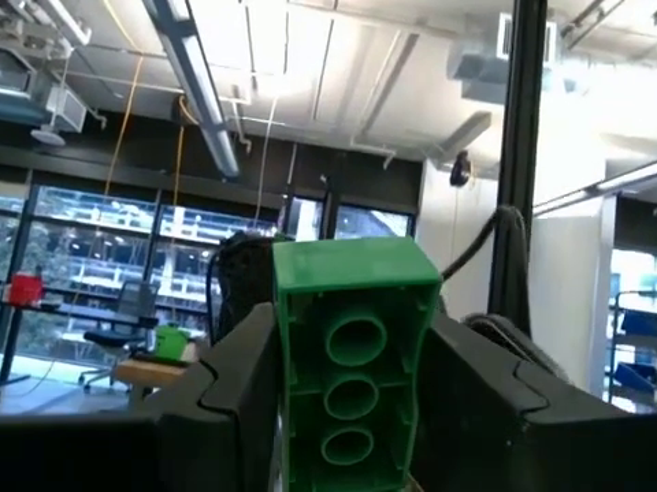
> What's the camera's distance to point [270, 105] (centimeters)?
around 386.8 cm
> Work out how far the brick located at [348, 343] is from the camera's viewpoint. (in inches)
around 3.7 in
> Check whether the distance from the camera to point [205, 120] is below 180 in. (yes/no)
yes
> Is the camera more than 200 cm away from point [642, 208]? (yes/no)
yes
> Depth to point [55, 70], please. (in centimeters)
around 384.7 cm
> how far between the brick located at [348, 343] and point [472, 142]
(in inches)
around 160.3 in
